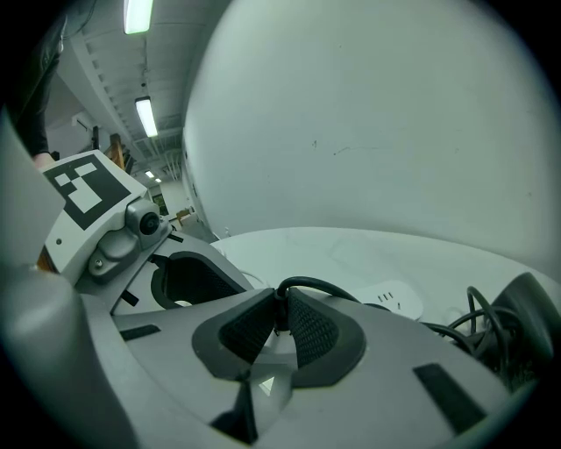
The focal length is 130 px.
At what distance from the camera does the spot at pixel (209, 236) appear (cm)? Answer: ~265.3 cm
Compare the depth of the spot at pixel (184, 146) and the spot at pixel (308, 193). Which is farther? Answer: The spot at pixel (184, 146)
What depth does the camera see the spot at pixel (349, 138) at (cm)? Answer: ~25.4 cm
